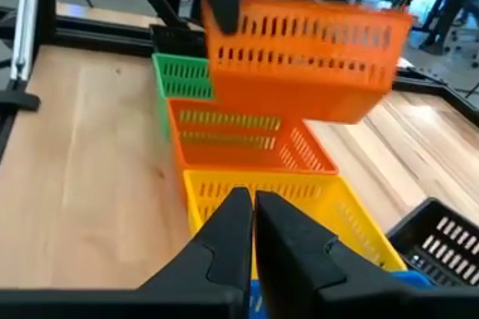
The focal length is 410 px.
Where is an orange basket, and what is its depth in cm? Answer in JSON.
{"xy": [303, 66], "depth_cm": 28.9}
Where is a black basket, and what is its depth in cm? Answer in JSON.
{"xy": [445, 247], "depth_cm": 38.6}
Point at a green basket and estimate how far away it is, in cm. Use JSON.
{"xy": [183, 72], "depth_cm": 51.5}
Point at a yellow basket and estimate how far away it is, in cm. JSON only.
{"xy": [323, 197], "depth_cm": 37.7}
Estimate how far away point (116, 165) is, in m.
0.40
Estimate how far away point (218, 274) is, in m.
0.06
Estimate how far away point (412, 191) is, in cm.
49.2
